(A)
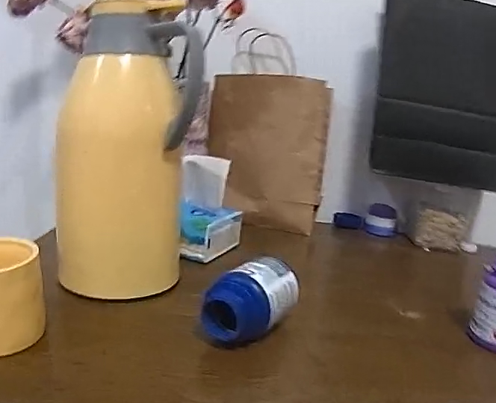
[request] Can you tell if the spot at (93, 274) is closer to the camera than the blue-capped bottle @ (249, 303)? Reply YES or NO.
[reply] NO
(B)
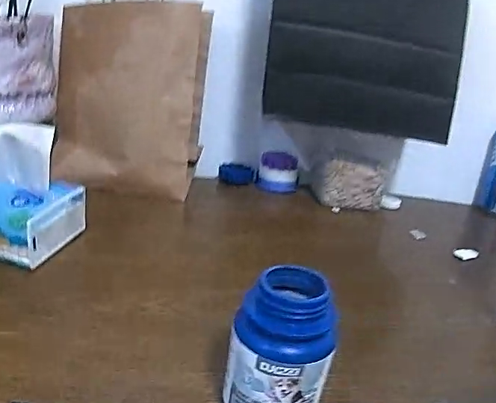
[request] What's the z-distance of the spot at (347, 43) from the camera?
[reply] About 538 mm
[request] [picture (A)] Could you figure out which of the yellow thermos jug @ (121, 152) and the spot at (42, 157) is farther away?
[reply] The spot at (42, 157)
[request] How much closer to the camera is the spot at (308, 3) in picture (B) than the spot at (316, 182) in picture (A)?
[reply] 235 mm
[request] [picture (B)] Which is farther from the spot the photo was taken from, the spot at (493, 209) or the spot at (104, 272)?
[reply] The spot at (493, 209)
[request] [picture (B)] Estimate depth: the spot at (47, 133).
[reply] About 396 mm
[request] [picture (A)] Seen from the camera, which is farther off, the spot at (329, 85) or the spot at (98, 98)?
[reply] The spot at (329, 85)
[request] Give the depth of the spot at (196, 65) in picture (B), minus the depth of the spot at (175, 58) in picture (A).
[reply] -204 mm
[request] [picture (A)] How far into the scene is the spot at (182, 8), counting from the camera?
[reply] About 427 mm
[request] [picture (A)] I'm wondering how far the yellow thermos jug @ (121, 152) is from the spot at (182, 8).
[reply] About 157 mm
